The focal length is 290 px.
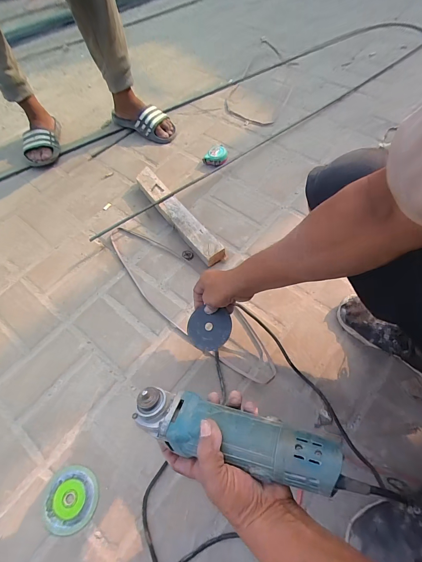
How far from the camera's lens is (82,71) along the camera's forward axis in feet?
4.21

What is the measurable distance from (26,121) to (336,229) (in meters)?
1.18

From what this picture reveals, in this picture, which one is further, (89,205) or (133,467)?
(89,205)

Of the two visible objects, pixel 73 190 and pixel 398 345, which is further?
pixel 73 190

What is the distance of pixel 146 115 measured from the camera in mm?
1003

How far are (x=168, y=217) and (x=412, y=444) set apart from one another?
2.488ft

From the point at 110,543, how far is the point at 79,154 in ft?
3.50

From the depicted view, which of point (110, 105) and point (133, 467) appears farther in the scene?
point (110, 105)

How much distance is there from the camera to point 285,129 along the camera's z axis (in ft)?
3.35

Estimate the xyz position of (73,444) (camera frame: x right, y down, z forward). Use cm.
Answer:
(-27.9, 33.2, 59.2)

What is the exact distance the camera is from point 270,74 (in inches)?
47.13

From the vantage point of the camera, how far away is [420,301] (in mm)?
444

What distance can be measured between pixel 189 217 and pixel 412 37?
141.3 cm

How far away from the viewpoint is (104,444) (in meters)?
0.59

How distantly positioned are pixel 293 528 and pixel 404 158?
0.36 metres

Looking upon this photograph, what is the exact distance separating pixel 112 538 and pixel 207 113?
124.4 centimetres

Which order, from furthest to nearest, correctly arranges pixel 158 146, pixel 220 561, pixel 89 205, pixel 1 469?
1. pixel 158 146
2. pixel 89 205
3. pixel 1 469
4. pixel 220 561

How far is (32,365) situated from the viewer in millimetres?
674

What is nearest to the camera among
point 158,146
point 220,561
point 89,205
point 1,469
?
point 220,561

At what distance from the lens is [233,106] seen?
109.5 cm

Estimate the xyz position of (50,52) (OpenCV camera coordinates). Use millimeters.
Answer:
(-741, -1054, 1349)

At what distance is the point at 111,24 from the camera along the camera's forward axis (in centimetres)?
78.6

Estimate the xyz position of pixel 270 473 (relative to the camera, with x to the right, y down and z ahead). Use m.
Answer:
(0.063, 0.204, 0.309)
